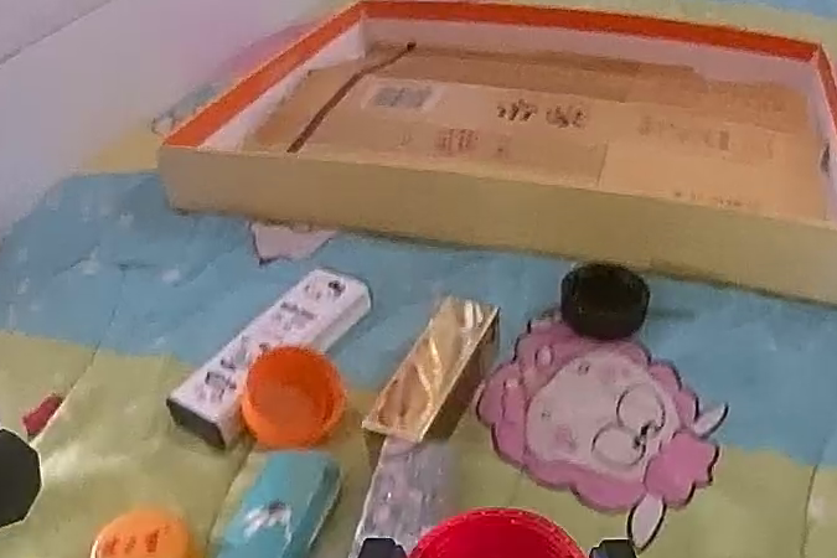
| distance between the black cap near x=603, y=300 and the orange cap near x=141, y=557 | 6.5 inches |
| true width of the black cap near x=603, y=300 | 1.2 inches |
